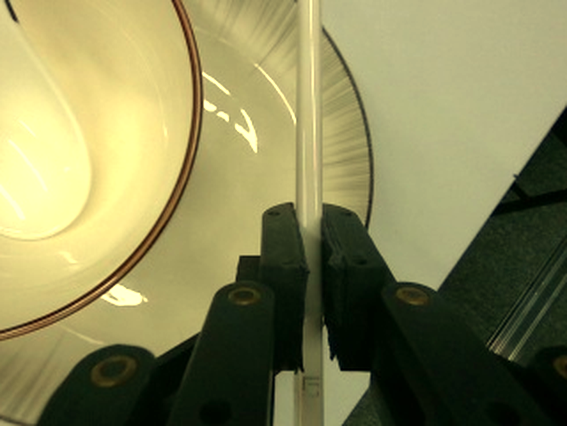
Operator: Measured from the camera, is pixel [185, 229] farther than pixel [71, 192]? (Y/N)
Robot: Y
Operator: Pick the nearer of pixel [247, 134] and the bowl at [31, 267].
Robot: the bowl at [31, 267]
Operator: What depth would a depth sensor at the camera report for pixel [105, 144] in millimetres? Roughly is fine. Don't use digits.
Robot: one hundred thirty-nine millimetres
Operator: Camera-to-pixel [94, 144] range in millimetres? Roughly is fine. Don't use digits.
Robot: one hundred thirty-eight millimetres
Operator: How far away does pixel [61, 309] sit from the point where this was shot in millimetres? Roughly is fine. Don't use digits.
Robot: eighty-nine millimetres
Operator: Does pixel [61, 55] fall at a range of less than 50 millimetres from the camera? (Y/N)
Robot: N
